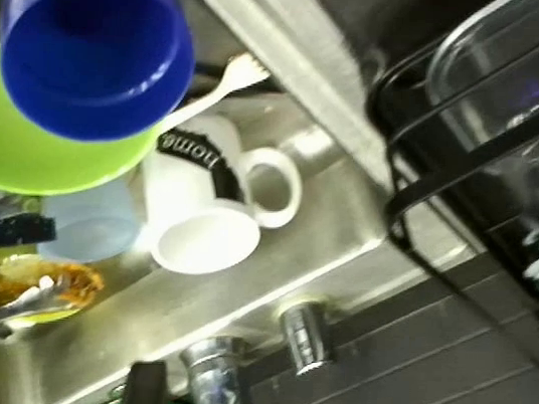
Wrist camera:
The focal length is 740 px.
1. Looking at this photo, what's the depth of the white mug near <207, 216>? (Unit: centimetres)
Somewhere near 56.9 centimetres.
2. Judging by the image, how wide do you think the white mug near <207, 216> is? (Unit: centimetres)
Somewhere near 12.5 centimetres.
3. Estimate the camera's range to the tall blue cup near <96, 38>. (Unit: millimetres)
Looks like 379 millimetres.
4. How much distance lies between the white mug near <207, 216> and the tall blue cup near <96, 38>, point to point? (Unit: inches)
Somewhere around 8.2 inches.
